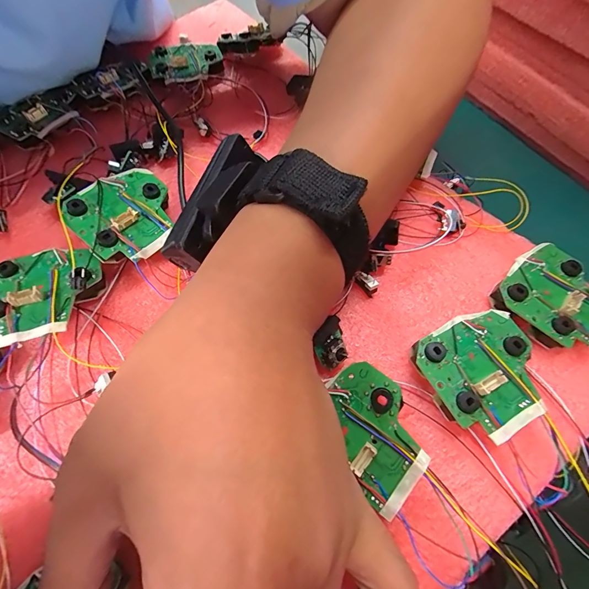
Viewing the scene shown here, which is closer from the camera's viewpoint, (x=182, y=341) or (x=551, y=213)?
(x=182, y=341)

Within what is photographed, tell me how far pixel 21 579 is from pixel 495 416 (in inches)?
7.98

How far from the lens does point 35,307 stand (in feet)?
0.534

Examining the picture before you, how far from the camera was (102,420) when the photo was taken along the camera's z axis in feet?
0.325

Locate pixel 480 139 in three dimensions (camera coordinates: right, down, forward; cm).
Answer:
(20.3, -16.9, 36.5)

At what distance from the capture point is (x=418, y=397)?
162mm

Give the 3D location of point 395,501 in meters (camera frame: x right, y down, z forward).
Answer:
(0.041, 0.083, 0.134)

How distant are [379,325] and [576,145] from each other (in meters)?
0.252

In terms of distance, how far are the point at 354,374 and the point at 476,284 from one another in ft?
0.303

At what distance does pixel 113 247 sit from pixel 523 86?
352 millimetres

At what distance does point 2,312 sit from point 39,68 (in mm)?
159

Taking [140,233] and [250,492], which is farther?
[140,233]

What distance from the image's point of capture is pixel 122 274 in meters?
0.186

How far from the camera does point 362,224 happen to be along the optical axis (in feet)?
0.464

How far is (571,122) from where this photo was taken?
268 mm

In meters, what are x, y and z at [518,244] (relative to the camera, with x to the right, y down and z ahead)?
(0.137, -0.031, 0.204)

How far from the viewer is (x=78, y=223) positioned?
0.574ft

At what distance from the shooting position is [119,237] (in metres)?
0.175

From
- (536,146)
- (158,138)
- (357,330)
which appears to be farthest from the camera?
(536,146)

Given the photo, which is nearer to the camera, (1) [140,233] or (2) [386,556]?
(2) [386,556]

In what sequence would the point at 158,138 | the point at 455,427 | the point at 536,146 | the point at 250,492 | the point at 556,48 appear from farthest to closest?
the point at 536,146
the point at 556,48
the point at 158,138
the point at 455,427
the point at 250,492

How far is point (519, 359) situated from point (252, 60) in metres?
0.280

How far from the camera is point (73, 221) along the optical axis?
175mm
